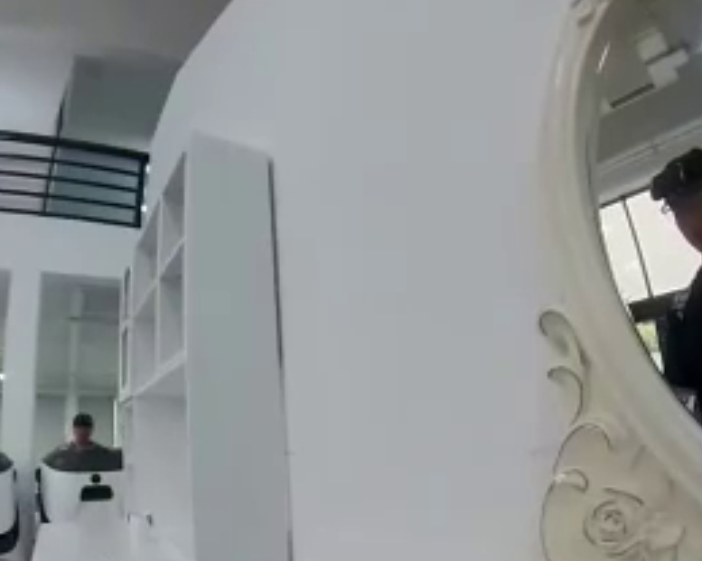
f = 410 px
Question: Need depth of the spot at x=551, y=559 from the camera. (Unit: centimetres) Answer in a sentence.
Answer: Looking through the camera, the spot at x=551, y=559 is about 35.6 centimetres away.

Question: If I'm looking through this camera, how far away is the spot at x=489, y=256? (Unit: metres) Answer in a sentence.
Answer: The distance from the camera to the spot at x=489, y=256 is 0.579 metres.

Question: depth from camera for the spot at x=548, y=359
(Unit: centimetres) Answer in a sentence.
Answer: The spot at x=548, y=359 has a depth from the camera of 43.4 centimetres.

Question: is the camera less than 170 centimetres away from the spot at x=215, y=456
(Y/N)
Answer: Y.

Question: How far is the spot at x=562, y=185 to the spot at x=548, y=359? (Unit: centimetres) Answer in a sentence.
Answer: Measured in 3D, the distance from the spot at x=562, y=185 to the spot at x=548, y=359 is 18.8 centimetres.

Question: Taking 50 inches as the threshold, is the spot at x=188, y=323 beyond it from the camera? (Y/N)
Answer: N.

